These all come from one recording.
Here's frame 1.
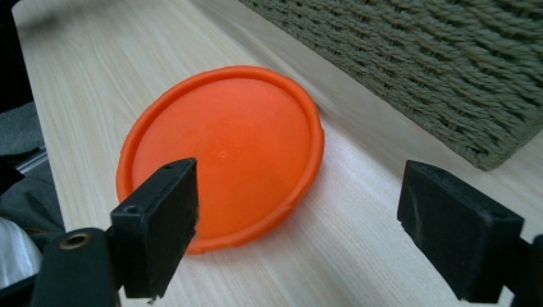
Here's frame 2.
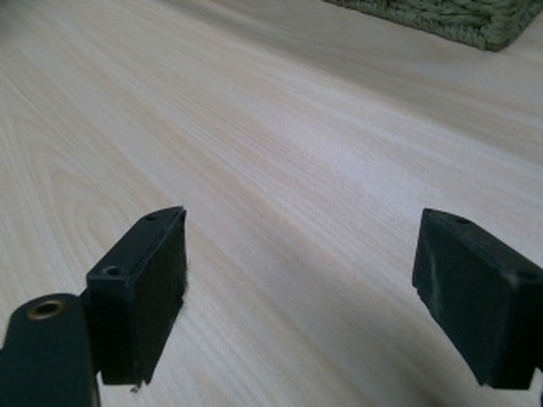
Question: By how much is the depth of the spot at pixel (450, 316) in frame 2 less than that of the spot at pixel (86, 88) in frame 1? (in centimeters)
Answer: 20.9cm.

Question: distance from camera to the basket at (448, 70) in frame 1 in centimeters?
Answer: Approx. 15.0cm.

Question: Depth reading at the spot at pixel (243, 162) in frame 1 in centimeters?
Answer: Approx. 20.1cm.

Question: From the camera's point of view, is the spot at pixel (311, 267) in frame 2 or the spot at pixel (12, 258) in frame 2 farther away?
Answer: The spot at pixel (12, 258) in frame 2.

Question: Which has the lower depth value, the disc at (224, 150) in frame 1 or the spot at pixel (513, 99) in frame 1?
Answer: The spot at pixel (513, 99) in frame 1.

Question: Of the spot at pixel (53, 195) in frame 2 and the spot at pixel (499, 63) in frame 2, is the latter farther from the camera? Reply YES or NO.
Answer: NO.

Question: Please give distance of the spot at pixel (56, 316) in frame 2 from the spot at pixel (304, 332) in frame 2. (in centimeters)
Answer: Approx. 8.8cm.

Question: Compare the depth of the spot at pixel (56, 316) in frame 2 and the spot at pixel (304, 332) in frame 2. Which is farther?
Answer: The spot at pixel (304, 332) in frame 2.

